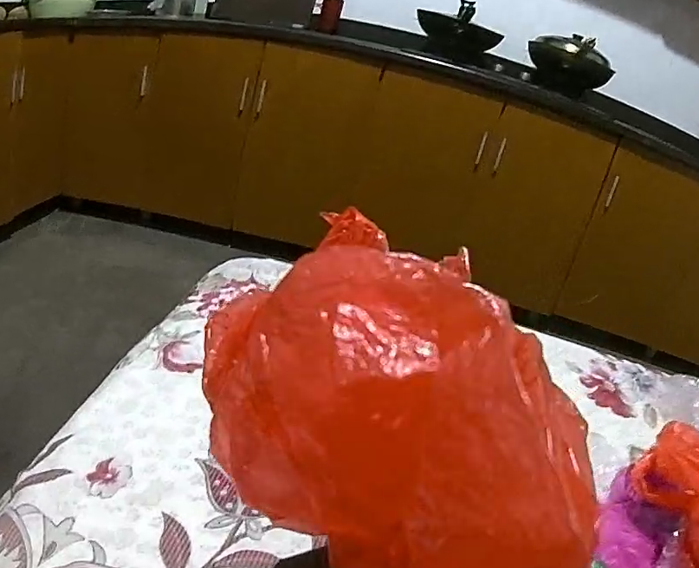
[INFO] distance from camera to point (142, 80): 1639mm
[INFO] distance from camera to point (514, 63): 1760mm
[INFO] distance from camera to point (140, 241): 1769mm
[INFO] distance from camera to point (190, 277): 1591mm
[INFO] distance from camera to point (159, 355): 369mm
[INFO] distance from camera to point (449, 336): 79mm
